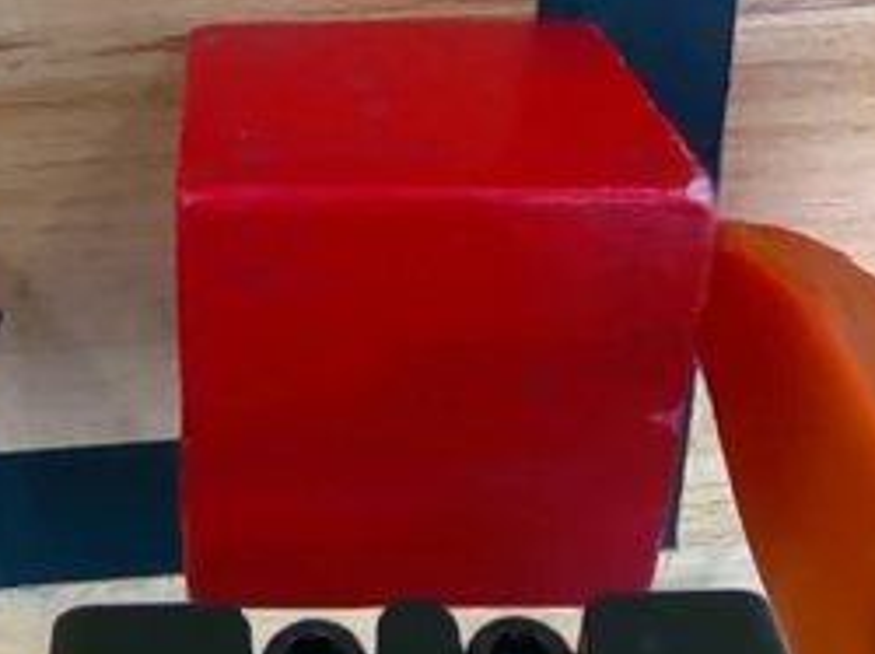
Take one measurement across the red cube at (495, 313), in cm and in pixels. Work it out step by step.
Physical span: about 3.8 cm
Endpoints: (180, 313), (694, 313)
Apparent span = 694 - 180 = 514 px
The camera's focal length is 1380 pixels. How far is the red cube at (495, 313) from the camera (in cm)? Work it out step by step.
Depth = focal length * physical span / apparent span = 1380 * 3.8 / 514 = 10.2 cm
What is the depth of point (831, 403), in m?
0.11
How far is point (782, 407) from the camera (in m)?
0.12
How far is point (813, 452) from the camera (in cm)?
11.2
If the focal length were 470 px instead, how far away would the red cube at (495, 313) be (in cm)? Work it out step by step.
Depth = focal length * physical span / apparent span = 470 * 3.8 / 514 = 3.5 cm
